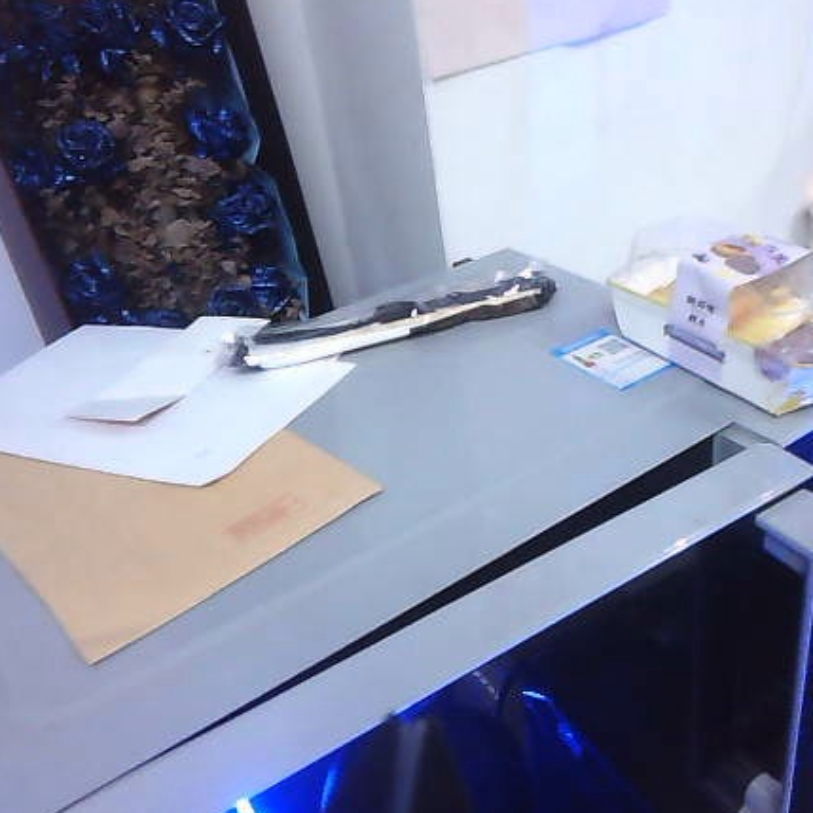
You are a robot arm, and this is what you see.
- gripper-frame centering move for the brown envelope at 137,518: 16.4 centimeters left, then 17.6 centimeters down
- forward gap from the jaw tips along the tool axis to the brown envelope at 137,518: 26.3 centimeters
